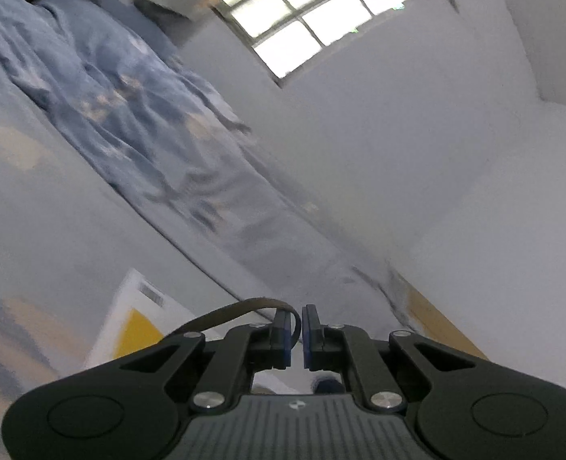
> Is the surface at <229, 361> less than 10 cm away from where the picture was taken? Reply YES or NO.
YES
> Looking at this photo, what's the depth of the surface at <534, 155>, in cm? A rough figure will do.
The depth is 141 cm.
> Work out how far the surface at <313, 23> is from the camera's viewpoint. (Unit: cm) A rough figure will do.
I'd say 129 cm.
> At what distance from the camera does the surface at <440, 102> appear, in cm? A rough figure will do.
Around 143 cm.
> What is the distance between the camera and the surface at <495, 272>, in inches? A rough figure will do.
Close to 47 in.
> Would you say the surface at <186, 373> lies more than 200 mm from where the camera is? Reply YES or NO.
NO
